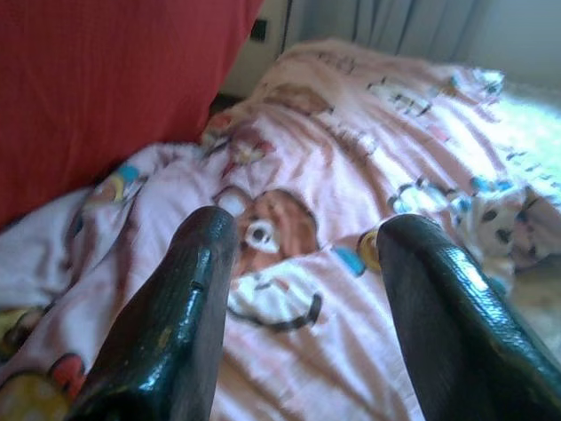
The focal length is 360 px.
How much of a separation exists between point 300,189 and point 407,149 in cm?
32.2

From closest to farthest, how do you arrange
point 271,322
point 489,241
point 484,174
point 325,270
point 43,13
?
point 43,13, point 271,322, point 325,270, point 489,241, point 484,174

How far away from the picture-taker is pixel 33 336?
0.295 m

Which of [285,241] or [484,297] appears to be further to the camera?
[285,241]

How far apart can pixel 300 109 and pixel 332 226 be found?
38.9 cm

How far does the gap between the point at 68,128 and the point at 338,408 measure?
36.5 cm

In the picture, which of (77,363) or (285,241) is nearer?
(77,363)

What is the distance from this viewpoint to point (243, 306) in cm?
34.9

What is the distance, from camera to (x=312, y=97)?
34.97 inches

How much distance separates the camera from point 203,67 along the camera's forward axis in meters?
0.545

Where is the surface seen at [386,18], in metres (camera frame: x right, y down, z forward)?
(0.387, -0.703, 1.296)

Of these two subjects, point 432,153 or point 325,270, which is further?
point 432,153

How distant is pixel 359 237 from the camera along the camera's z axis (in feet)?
1.597

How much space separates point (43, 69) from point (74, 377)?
23.8 centimetres

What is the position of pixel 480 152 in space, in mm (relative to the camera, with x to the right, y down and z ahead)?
(469, -136, 831)

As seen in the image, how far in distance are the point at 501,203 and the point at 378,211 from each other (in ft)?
0.580

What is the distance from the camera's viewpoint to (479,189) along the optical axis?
26.66 inches

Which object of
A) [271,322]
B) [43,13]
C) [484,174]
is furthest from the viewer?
[484,174]

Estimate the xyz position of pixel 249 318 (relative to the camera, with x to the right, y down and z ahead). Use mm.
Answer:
(-30, 104, 344)

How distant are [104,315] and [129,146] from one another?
10.03 inches

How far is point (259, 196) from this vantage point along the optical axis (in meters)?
0.566

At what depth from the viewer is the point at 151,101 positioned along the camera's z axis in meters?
0.462

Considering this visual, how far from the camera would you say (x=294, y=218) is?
0.540m
